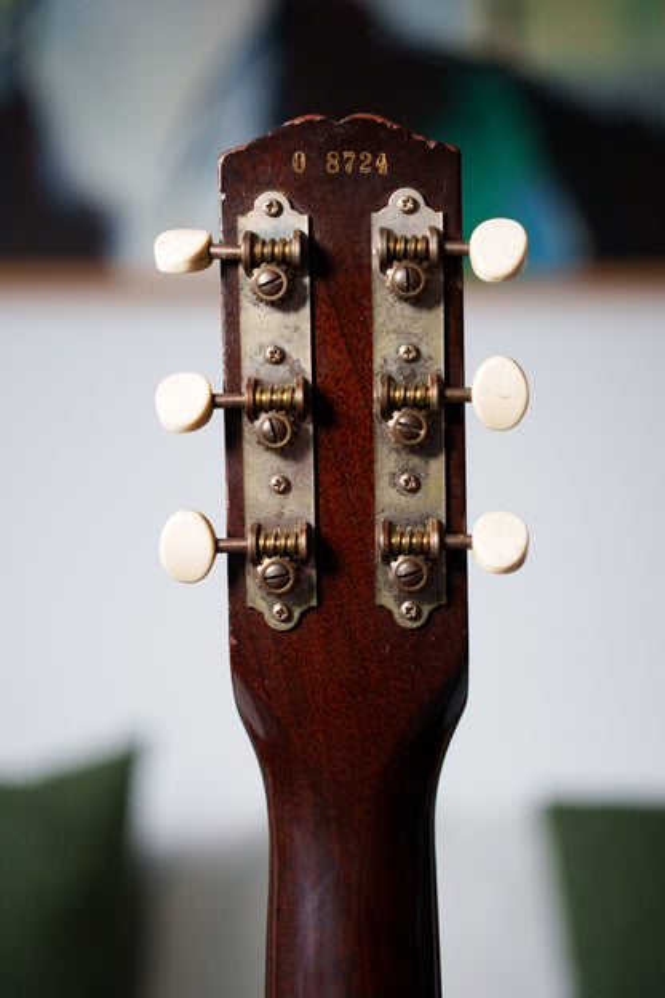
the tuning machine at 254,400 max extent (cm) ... 3.7
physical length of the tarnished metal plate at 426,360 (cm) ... 10.9
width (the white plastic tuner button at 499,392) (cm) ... 1.4
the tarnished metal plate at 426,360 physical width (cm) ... 1.7
